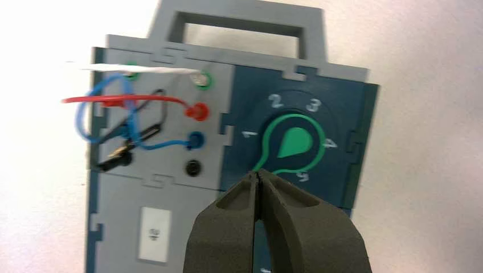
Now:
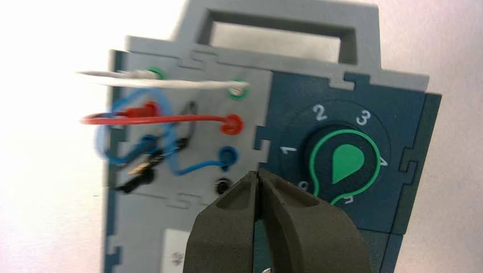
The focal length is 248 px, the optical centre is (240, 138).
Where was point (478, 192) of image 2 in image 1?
[430, 176]
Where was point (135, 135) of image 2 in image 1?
[114, 121]
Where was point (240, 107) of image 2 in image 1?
[206, 97]
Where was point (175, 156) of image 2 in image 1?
[149, 139]
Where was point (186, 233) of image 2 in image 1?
[161, 211]
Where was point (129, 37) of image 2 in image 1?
[109, 36]
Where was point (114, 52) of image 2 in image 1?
[95, 49]
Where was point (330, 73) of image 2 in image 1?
[283, 66]
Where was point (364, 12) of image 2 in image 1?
[311, 14]
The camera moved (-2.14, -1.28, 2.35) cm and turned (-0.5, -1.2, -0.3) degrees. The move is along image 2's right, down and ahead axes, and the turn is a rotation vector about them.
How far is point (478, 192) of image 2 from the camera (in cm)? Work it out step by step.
Match in image 1: (430, 176)
Lens distortion: small
Without the rotation = (430, 176) rotated by (0.5, 1.2, 0.3) degrees = (438, 175)
Shift in x = 438 − 478 = -40 px
Pixels from centre = 438 − 240 = 198 px
Depth = (focal length × move right − pixels from centre × move ahead) ÷ shift = (248 × (-2.14) − 198 × 2.35) ÷ (-40) = (-530.72 − 465.3) ÷ (-40) = -996.02 ÷ (-40) = 24.9 cm
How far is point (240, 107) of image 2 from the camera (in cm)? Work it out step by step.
Match in image 1: (206, 97)
Lens distortion: small
Without the rotation = (206, 97) rotated by (0.5, 1.2, 0.3) degrees = (211, 95)
Shift in x = 211 − 240 = -29 px
Pixels from centre = 211 − 240 = -29 px
Depth = (focal length × move right − pixels from centre × move ahead) ÷ shift = (248 × (-2.14) − (-29) × 2.35) ÷ (-29) = (-530.72 − (-68.15)) ÷ (-29) = -462.57 ÷ (-29) = 16.0 cm
